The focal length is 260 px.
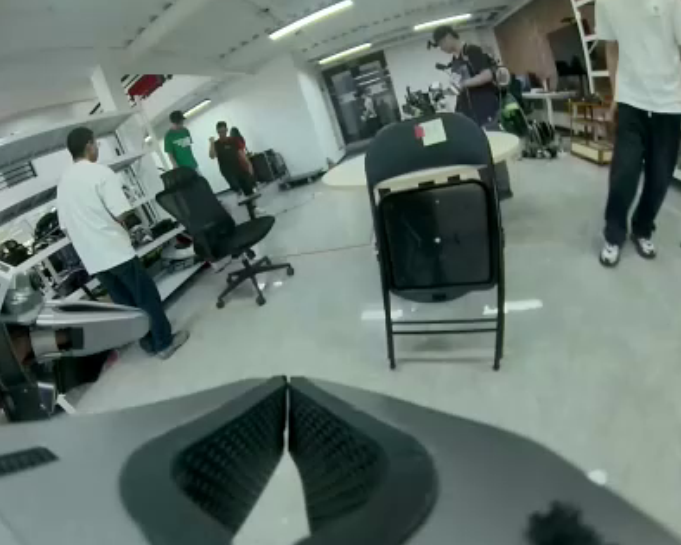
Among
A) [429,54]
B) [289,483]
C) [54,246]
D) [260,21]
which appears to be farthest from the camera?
[429,54]

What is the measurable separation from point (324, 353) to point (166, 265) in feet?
6.99

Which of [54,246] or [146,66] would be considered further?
[146,66]

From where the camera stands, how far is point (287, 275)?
2.14 meters

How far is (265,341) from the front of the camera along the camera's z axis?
1521 mm

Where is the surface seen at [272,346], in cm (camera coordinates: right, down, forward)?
(-39.0, 44.4, 147.1)

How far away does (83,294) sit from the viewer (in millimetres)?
1349

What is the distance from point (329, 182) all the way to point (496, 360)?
107.8cm

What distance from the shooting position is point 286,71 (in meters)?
4.50

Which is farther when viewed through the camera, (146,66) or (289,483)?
(146,66)

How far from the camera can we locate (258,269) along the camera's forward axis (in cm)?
208.9

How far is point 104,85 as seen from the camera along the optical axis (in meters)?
1.69

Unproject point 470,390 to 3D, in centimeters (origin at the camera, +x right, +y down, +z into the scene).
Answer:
(53.1, 47.1, 98.8)

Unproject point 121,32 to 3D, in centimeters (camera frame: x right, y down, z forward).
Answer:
(-230.8, -266.5, 151.8)

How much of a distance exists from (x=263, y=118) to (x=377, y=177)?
541.5 centimetres

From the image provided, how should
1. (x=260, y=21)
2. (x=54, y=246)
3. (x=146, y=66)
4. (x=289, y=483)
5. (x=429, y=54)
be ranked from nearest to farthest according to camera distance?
1. (x=289, y=483)
2. (x=54, y=246)
3. (x=146, y=66)
4. (x=260, y=21)
5. (x=429, y=54)

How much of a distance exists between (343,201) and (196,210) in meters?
2.16

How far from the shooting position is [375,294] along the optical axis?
166.1cm

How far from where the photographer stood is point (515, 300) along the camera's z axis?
1.30 m

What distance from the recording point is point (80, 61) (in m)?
1.36

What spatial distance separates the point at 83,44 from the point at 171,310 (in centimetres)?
312.7

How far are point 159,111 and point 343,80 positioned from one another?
14.779ft
